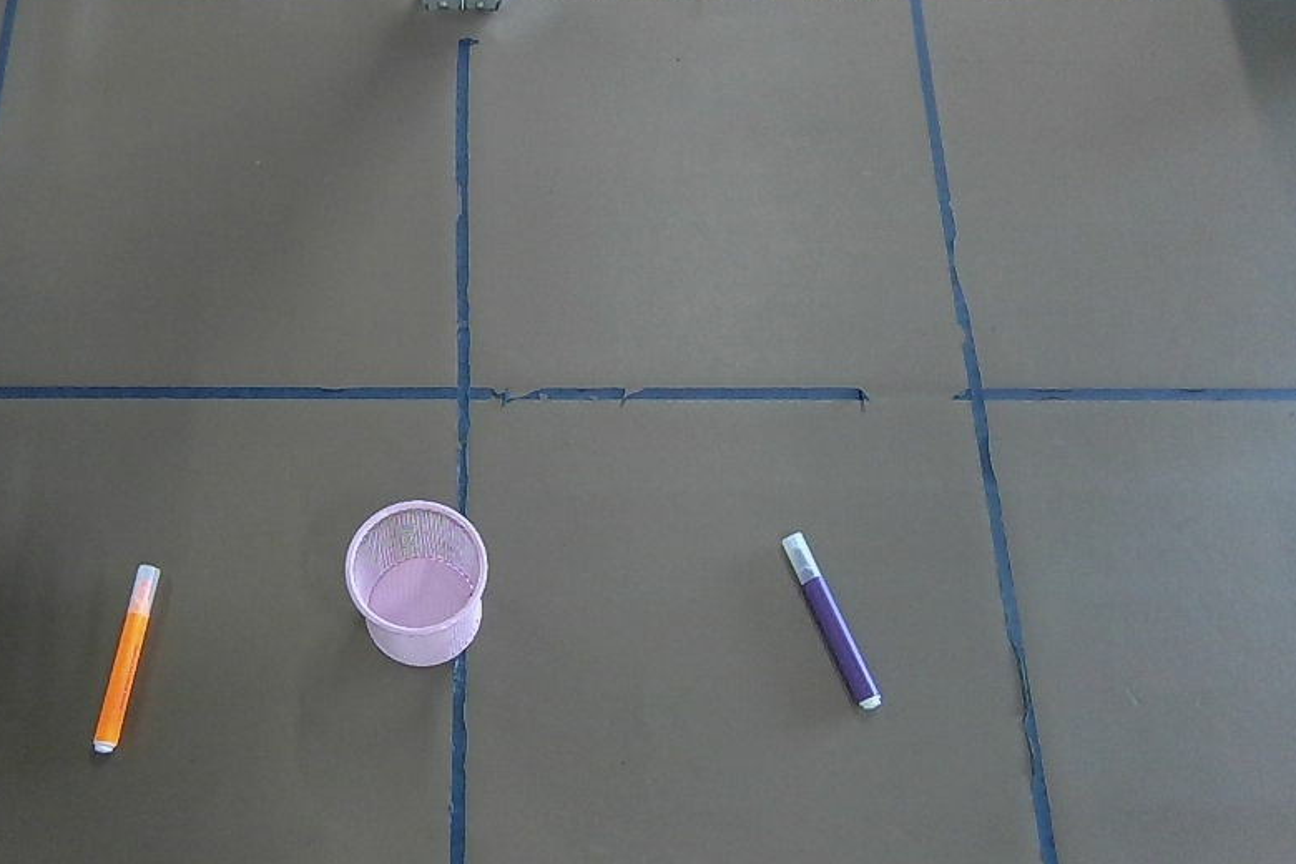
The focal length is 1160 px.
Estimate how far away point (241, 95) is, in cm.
99.0
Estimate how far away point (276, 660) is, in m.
0.824
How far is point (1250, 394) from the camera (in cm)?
90.3
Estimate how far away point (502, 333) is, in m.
0.918
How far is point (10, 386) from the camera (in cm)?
89.5
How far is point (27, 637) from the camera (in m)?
0.826
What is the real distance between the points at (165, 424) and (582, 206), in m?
0.382
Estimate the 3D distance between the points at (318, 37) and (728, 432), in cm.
51.0
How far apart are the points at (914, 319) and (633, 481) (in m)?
0.274
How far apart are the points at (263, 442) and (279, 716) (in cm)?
21.3
